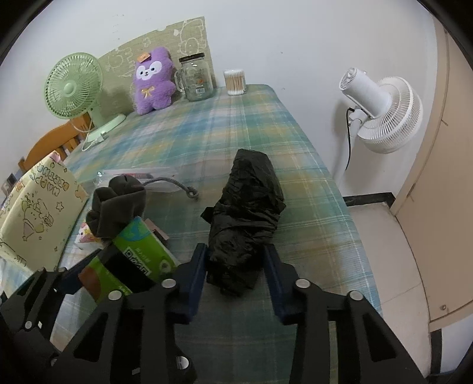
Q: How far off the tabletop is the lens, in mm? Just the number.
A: 126
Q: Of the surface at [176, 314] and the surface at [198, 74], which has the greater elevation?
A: surface at [198, 74]
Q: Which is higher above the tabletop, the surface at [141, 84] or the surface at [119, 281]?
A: surface at [141, 84]
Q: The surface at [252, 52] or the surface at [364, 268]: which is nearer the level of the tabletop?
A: surface at [364, 268]
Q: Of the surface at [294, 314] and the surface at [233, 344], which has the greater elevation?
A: surface at [294, 314]
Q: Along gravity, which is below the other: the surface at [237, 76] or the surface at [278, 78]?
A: surface at [278, 78]
